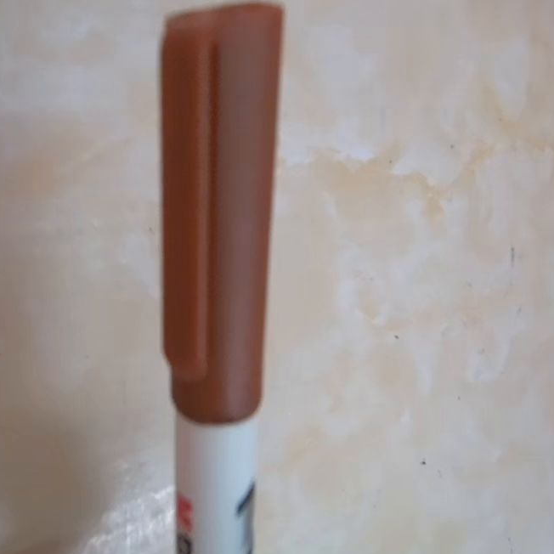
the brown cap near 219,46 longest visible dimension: 4.0 centimeters
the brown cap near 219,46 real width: 1.1 centimeters
